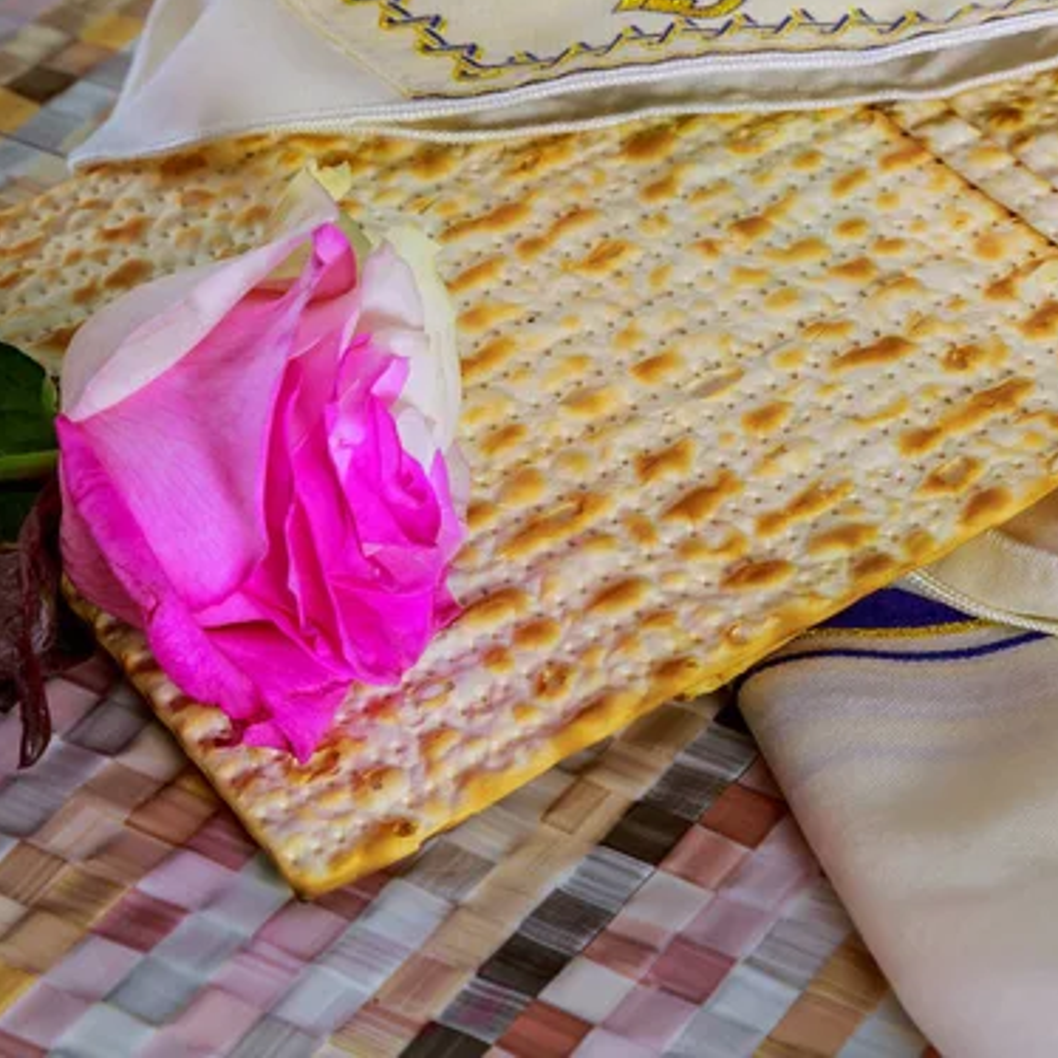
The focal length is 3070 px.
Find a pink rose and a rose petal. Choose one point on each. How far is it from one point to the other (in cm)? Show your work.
Pink rose: at (272, 468), depth ≈ 49.2 cm
Rose petal: at (173, 315), depth ≈ 49.3 cm
Gap in the image plane ≈ 2.9 cm
Depth gap = 49.3 − 49.2 = 0.1 cm
Total distance = √(gap in the image plane² + depth gap²) = √(2.9² + 0.1²) = 2.9 cm
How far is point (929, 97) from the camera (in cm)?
66.0
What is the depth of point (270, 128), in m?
0.635
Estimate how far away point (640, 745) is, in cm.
56.7
